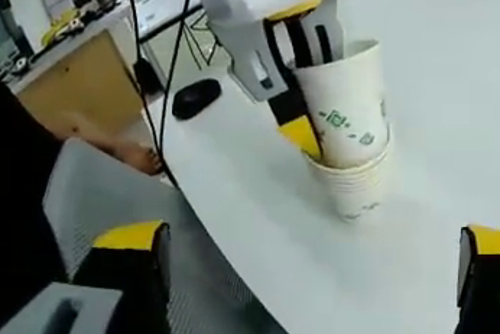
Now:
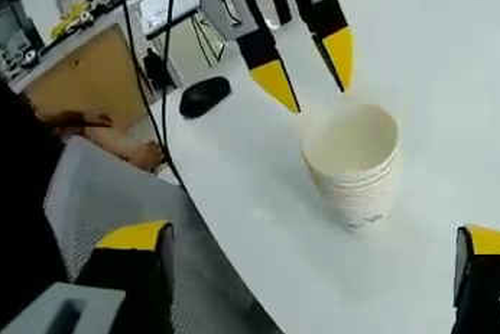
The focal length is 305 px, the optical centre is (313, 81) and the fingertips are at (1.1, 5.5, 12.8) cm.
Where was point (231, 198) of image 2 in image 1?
[226, 196]
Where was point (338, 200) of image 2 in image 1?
[334, 190]
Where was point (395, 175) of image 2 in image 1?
[388, 167]
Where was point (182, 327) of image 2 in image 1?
[179, 326]
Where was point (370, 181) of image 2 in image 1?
[364, 174]
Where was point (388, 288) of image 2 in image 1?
[385, 277]
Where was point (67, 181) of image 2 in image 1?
[64, 182]
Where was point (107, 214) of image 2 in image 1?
[104, 214]
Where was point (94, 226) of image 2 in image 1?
[92, 226]
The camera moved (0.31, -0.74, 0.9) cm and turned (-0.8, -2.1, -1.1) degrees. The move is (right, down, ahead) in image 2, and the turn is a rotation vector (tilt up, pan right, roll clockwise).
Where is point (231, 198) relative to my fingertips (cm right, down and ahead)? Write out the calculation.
Match in image 1: (226, 196)
Lens distortion: too large to triangulate
Depth ≈ 34.3 cm
Right of the camera ≈ -10.0 cm
Down from the camera ≈ 14.3 cm
From the fingertips = (right, down, depth) − fingertips = (-10.0, 14.3, 34.3) − (1.1, 5.5, 12.8) = (-11.1, 8.8, 21.5) cm
Is that point where the fingertips would close? no
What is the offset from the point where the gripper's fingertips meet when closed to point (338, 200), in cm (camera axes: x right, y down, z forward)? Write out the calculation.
Match in image 1: (334, 190)
Lens distortion: small
Corrected for the turn = (334, 190) rotated by (0.8, 2.1, 1.1) degrees = (343, 186)
Parallax in y = 186 − 200 = -14 px
Pixels from centre = 186 − 81 = 105 px
Depth = (focal length × move down − pixels from centre × move ahead) ÷ parallax = (305 × (-0.74) − 105 × 0.9) ÷ (-14) = (-225.7 − 94.5) ÷ (-14) = -320.2 ÷ (-14) = 22.9 cm
Right of the camera ≈ 2.0 cm
Down from the camera ≈ 9.4 cm
From the fingertips = (right, down, depth) − fingertips = (2.0, 9.4, 22.9) − (1.1, 5.5, 12.8) = (0.9, 3.9, 10.1) cm
Is that point where the fingertips would close? no
